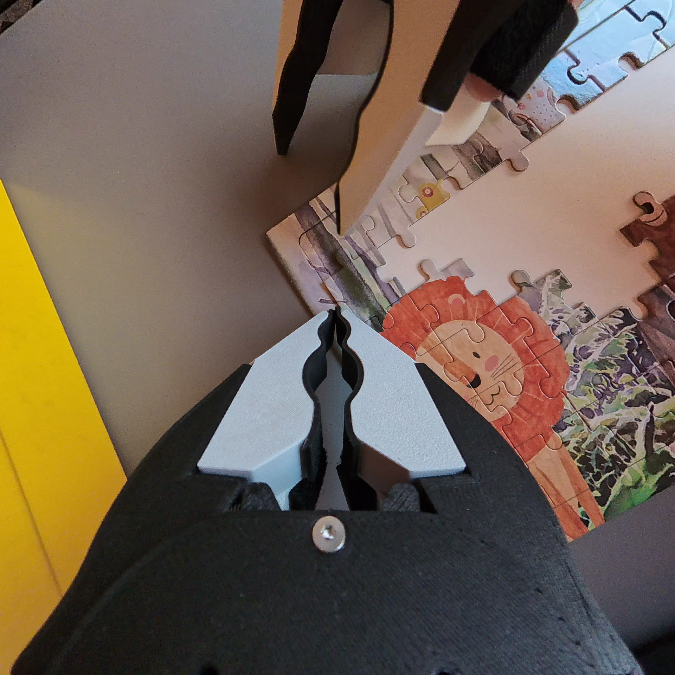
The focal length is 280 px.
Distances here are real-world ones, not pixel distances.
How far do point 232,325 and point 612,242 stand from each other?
0.204 m

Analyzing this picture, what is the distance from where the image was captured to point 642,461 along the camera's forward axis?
13.3 cm

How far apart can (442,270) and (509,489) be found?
11.5 centimetres

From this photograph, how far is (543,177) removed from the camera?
0.147 meters

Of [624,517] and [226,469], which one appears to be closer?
[226,469]

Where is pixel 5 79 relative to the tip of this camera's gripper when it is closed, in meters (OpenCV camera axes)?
(-0.231, -0.166, 0.045)

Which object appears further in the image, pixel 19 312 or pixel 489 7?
pixel 19 312

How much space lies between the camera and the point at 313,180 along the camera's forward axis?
164 mm

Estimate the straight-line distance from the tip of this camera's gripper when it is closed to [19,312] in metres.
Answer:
0.176

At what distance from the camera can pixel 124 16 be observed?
0.187 metres

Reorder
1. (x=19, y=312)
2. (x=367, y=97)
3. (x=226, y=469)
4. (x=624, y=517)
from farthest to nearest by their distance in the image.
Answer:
1. (x=19, y=312)
2. (x=624, y=517)
3. (x=367, y=97)
4. (x=226, y=469)

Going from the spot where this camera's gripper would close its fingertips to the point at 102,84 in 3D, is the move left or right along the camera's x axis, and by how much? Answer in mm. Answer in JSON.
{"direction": "left", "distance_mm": 155}

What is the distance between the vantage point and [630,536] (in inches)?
5.20

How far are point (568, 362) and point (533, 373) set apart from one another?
0.67 inches

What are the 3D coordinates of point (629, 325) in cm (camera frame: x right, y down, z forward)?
(14.2, -0.6, 13.7)

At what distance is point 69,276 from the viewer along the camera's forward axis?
0.182 meters

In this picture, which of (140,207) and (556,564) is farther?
(140,207)

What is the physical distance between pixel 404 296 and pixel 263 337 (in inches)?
3.23

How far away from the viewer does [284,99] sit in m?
0.139

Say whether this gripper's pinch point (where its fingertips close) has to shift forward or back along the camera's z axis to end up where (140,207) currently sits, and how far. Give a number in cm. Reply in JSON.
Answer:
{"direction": "forward", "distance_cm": 2.5}

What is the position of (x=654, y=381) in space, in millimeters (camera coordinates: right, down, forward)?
(151, 21, 135)

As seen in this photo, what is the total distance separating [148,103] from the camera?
181 mm

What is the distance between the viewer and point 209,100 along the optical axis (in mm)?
176

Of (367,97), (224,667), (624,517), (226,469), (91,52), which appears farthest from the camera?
(91,52)

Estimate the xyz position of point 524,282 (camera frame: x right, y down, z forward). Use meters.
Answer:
(0.096, -0.028, 0.145)

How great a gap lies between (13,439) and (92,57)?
0.242 m

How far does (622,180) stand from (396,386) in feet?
0.541
